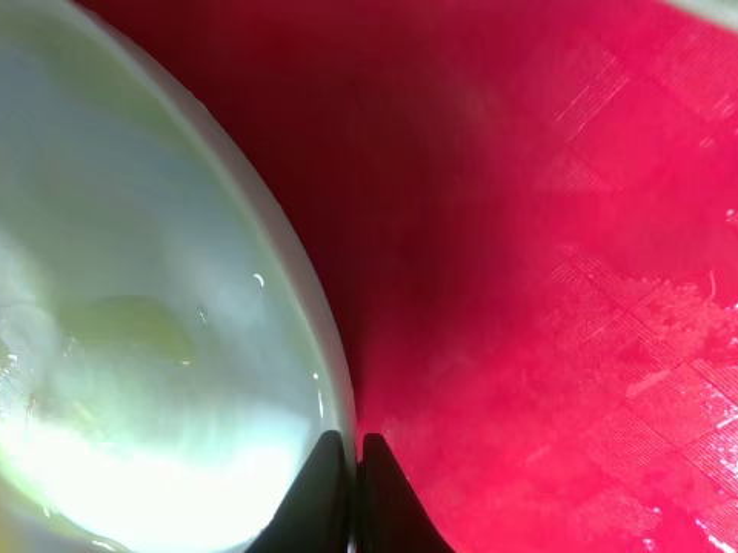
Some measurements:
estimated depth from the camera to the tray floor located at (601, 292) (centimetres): 8.2
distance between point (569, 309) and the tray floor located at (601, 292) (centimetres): 0.6
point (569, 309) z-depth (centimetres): 8.4
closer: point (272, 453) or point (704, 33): point (704, 33)
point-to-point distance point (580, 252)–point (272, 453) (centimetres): 8.2
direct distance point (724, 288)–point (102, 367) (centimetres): 13.2
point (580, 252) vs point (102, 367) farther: point (102, 367)
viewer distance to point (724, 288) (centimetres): 7.6
